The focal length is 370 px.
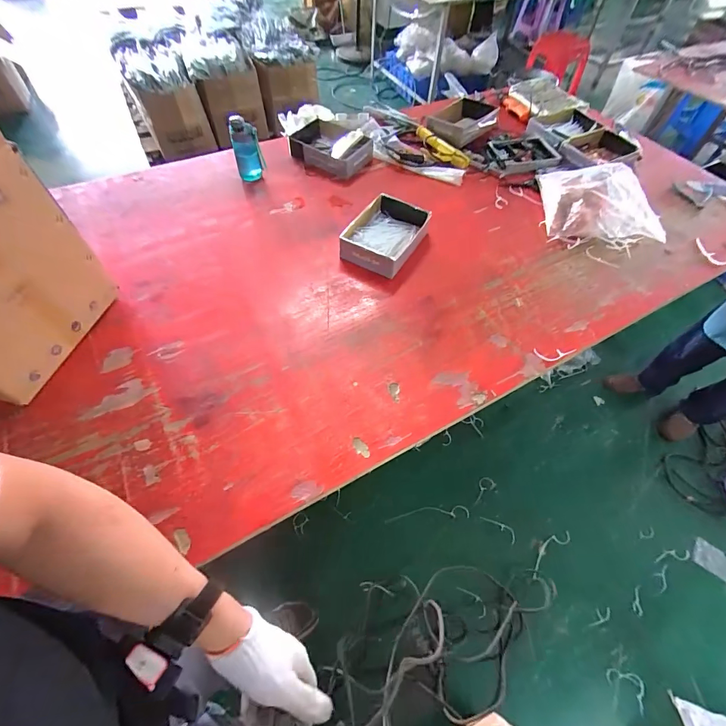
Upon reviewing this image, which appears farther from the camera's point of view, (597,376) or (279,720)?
(597,376)

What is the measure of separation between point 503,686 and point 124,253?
1.614 meters

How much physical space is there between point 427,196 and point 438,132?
0.371 m

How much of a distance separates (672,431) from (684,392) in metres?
0.202

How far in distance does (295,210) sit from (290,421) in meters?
0.725

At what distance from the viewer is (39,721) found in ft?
0.878

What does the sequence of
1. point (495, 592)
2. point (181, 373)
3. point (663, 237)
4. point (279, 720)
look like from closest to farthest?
point (279, 720)
point (181, 373)
point (663, 237)
point (495, 592)

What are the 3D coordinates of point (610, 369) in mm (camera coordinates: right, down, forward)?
(1211, 33, 1800)

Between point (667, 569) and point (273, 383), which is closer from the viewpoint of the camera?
point (273, 383)

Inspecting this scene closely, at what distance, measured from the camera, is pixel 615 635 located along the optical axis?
123.0cm

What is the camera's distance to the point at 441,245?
1.097 meters

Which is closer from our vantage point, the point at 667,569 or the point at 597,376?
the point at 667,569

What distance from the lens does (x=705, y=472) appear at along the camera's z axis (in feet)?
5.198

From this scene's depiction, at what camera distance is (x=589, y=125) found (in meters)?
1.449

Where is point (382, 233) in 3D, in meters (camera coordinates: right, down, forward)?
(0.058, -0.379, 1.088)

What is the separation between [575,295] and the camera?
1025mm

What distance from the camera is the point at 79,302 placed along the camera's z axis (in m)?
0.829

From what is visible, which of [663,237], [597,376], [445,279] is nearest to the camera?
[445,279]

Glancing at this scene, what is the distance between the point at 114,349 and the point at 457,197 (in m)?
1.080

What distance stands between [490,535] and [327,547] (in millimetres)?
609

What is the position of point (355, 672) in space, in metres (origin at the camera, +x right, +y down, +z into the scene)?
(-0.021, 0.951, 1.138)

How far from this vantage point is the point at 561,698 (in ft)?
3.835

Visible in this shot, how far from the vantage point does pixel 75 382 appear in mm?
809
